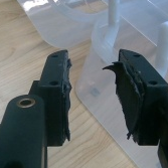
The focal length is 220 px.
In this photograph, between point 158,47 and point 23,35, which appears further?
point 23,35

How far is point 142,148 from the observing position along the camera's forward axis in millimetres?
266

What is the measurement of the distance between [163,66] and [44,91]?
0.426 ft

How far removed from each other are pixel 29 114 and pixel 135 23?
0.146 meters

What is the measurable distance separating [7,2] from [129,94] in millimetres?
328

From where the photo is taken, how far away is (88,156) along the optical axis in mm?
242

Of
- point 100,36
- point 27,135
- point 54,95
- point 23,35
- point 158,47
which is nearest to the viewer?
point 27,135

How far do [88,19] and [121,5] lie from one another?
0.053 m

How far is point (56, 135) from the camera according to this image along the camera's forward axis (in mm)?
88

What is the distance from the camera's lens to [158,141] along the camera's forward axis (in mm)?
89

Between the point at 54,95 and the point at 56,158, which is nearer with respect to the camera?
the point at 54,95

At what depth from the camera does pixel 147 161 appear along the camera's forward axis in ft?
0.846

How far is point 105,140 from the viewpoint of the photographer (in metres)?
0.259

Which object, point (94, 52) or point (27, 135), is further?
point (94, 52)

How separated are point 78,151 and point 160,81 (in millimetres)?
179

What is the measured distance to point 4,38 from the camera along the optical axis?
305mm

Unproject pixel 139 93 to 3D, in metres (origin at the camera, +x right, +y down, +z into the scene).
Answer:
(0.021, 0.004, 0.085)

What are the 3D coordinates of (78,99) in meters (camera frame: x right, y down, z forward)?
(-0.007, 0.019, 0.282)

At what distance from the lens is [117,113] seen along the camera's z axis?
28.6 centimetres

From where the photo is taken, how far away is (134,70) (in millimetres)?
94

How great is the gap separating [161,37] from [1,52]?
21.0 cm

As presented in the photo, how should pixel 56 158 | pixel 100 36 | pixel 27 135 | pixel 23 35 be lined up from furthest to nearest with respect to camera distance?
pixel 23 35
pixel 56 158
pixel 100 36
pixel 27 135

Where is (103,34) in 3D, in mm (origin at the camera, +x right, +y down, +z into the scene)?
(18, -47, 206)
